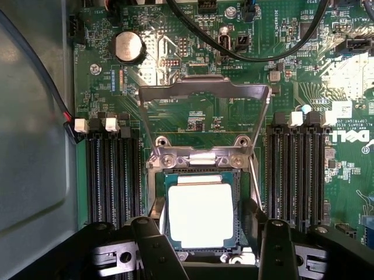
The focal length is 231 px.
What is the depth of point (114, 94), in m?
0.16
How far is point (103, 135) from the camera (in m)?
0.15
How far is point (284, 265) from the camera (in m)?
0.07
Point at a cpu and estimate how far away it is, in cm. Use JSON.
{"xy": [200, 216], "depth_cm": 15.1}
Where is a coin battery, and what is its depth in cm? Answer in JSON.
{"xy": [129, 47], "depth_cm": 15.7}
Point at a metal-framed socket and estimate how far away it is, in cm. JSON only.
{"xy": [198, 159], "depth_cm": 15.4}
